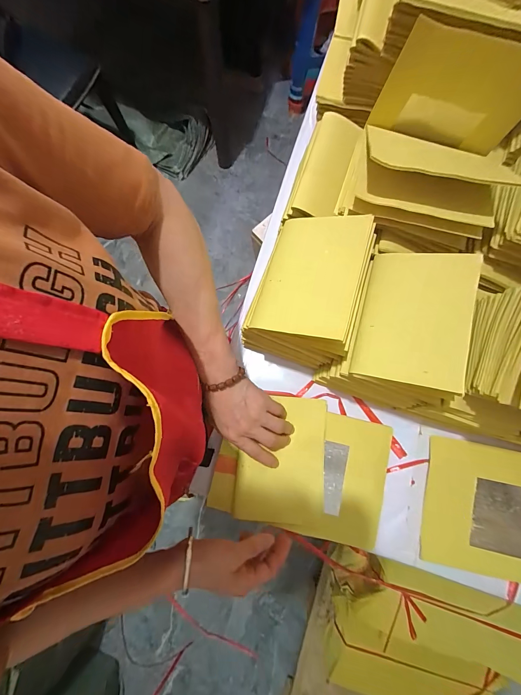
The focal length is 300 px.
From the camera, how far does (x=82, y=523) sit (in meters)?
0.177

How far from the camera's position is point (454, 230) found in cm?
34.6

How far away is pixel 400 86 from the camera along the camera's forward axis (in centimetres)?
33.0

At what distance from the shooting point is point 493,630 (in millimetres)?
792

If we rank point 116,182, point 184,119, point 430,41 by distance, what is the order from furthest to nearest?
point 184,119 → point 430,41 → point 116,182

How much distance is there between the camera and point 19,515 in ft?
0.489

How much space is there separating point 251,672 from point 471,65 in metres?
1.759

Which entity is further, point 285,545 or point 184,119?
point 184,119

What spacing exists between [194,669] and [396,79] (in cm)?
179.0

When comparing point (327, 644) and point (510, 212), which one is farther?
point (327, 644)

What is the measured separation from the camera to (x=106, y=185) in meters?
0.222

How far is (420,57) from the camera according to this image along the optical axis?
0.299 metres

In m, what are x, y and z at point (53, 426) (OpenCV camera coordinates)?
(-0.112, 0.043, 0.162)

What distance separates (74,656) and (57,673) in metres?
0.101

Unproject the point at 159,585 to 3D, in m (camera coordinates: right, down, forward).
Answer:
(-0.100, 0.236, 0.297)

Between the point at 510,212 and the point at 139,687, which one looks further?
the point at 139,687

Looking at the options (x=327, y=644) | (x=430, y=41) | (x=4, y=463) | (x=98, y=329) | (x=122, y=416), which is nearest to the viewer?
(x=4, y=463)

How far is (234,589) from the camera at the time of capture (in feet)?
1.035

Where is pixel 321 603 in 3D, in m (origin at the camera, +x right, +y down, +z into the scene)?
(0.219, 0.915, 1.071)

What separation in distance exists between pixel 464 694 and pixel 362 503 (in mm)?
1053

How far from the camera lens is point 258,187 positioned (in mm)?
1531

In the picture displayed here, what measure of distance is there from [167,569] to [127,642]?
1.336 m

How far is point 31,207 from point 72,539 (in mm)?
190
